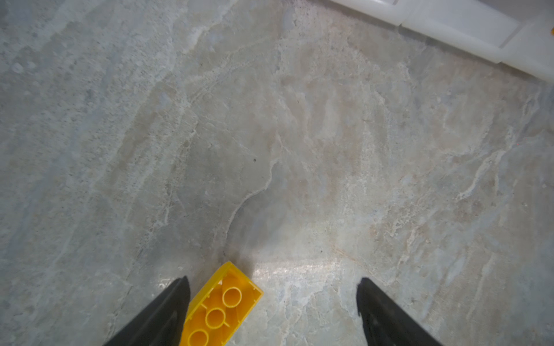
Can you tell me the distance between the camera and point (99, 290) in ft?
0.442

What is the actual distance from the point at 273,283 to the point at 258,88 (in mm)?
152

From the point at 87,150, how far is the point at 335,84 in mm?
200

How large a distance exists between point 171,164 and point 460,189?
291 millimetres

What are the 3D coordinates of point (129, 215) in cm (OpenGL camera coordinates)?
(-10.2, -2.5, -13.9)

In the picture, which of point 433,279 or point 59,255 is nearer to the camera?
point 59,255

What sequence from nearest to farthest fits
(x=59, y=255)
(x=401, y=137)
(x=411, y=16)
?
(x=59, y=255), (x=411, y=16), (x=401, y=137)

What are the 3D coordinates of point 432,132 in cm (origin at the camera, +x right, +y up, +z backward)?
(16.8, 4.4, -20.5)

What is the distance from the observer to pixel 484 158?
0.222 meters

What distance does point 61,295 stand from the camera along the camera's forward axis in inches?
5.10

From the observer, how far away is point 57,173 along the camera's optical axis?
0.130 meters

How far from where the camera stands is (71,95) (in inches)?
5.20

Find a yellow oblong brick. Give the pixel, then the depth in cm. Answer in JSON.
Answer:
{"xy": [221, 308], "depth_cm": 13.0}

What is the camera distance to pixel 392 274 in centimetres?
19.1

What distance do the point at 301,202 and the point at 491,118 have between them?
0.819 ft

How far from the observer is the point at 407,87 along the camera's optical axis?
197mm

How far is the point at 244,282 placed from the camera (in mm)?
136

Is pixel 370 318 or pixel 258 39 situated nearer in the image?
pixel 370 318

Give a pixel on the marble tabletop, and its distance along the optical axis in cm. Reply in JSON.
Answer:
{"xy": [299, 135], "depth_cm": 17.0}
